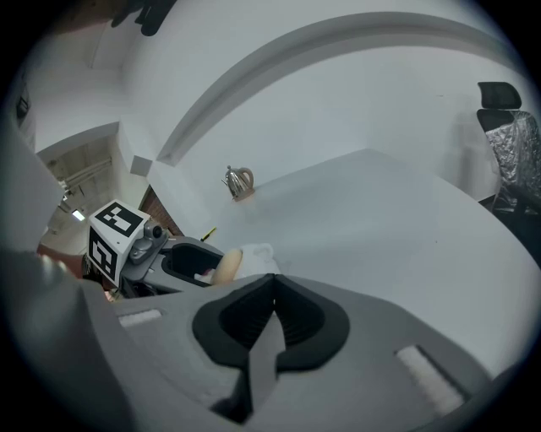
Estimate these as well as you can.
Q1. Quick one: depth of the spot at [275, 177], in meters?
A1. The spot at [275, 177] sits about 0.879 meters away.

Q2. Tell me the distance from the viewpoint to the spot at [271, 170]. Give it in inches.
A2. That's 33.7 inches.

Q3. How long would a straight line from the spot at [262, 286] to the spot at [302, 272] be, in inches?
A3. 4.3 inches

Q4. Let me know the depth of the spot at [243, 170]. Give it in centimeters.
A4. Roughly 77.0 centimeters from the viewpoint.

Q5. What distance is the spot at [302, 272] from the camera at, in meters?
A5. Estimated at 0.177 meters.

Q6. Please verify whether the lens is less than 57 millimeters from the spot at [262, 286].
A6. Nope.

